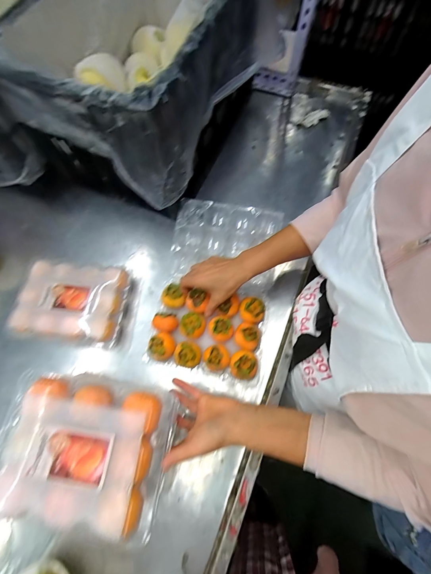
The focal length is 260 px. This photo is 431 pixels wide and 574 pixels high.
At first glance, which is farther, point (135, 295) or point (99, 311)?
point (135, 295)

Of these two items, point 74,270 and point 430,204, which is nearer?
point 430,204

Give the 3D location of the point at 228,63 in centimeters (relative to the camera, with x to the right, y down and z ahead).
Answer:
(2.5, -44.2, 51.1)

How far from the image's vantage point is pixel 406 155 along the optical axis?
0.747ft

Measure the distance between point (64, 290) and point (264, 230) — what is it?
418 millimetres

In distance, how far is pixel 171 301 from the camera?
50.4cm

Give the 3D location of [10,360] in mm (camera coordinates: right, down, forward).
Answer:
(-405, 145, 512)

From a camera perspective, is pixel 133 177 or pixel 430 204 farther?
pixel 133 177

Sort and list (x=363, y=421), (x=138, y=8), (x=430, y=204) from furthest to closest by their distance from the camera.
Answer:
1. (x=138, y=8)
2. (x=363, y=421)
3. (x=430, y=204)

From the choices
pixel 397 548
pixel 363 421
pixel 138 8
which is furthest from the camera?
pixel 138 8

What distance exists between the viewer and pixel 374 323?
0.734ft

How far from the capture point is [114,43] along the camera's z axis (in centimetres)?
56.2

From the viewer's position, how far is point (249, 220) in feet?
1.790

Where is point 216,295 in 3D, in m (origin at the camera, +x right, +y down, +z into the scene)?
(0.002, 0.015, 0.456)

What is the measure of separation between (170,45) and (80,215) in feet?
1.442

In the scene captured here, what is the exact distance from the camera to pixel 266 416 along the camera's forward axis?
0.324m

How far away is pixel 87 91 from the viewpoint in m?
0.371

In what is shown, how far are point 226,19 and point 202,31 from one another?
0.086m

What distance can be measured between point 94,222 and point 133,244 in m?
0.119

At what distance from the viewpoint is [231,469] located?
1.417 ft

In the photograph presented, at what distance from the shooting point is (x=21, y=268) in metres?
0.607

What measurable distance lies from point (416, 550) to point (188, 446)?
1.284 ft

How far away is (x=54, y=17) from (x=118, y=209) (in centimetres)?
33.1
